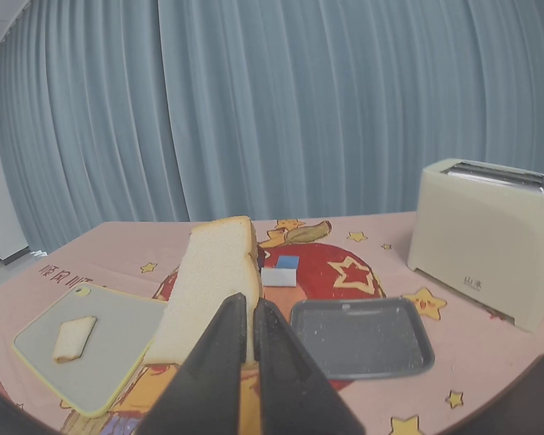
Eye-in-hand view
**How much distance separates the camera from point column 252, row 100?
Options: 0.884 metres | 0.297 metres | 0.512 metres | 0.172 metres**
0.884 metres

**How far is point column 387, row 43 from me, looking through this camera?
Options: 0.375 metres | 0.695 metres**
0.695 metres

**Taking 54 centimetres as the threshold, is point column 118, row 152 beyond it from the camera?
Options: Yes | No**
Yes

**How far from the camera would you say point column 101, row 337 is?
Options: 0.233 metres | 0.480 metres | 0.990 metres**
0.233 metres

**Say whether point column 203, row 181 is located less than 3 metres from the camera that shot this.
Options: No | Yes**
Yes

